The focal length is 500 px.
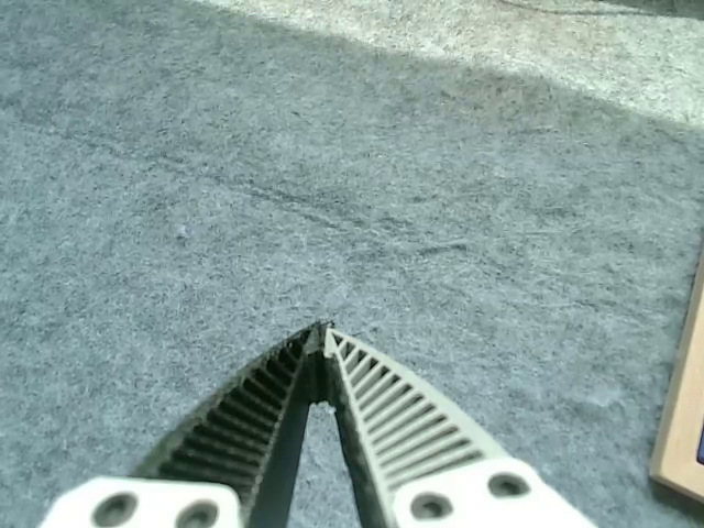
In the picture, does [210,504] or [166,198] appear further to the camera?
[166,198]

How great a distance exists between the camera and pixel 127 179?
0.811 ft

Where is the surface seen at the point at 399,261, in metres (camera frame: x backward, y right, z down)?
(-0.215, 0.021, -0.001)

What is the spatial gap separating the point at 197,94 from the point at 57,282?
12.0 centimetres

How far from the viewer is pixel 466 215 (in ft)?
0.732

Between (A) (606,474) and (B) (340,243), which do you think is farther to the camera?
(B) (340,243)

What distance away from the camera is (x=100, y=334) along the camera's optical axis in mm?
211

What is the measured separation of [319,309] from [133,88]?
0.171m

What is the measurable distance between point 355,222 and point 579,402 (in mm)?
115

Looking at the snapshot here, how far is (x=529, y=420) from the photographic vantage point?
0.600 ft

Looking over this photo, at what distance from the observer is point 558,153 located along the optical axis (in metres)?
0.236

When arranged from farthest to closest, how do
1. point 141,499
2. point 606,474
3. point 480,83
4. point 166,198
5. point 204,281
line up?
point 480,83 → point 166,198 → point 204,281 → point 606,474 → point 141,499

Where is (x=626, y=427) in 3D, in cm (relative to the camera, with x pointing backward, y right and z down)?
(-17.9, 9.9, 5.9)

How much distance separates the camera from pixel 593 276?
207mm

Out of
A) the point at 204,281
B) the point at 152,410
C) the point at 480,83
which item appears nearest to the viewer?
the point at 152,410

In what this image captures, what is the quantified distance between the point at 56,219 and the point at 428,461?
0.744ft

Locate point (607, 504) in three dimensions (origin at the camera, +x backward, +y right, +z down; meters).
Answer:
(-0.169, 0.087, 0.082)

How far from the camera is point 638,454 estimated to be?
17.5 cm

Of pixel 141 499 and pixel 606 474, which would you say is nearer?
pixel 141 499

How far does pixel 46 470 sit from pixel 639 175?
27.5 centimetres

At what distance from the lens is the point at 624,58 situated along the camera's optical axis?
0.263m

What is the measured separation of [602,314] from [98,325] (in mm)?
209

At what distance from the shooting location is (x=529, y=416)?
18.4cm
